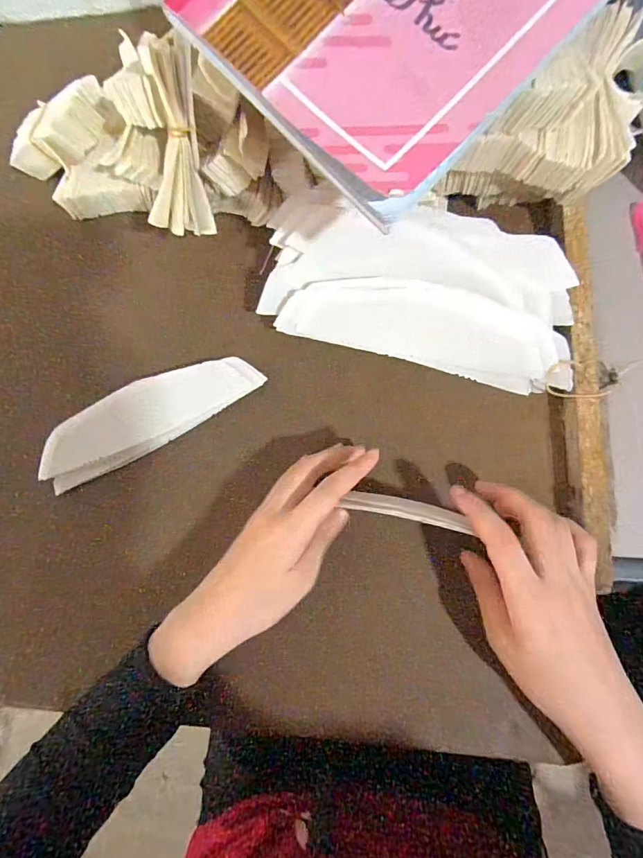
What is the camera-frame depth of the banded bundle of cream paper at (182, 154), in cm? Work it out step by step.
Edge pixels: (153, 35), (180, 236)
Actual size across the view ≈ 15.6 cm
Apparent size = √((180 − 153)² + (236 − 35)²) = 203 px
Focal length ≈ 440 px
Distance = focal length × actual size / apparent size = 440 × 15.6 / 203 = 33.8 cm
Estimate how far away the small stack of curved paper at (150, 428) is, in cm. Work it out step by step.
Edge pixels: (37, 476), (255, 368)
Actual size across the view ≈ 20.9 cm
Apparent size = √((255 − 37)² + (476 − 368)²) = 243 px
Distance = focal length × actual size / apparent size = 440 × 20.9 / 243 = 37.8 cm
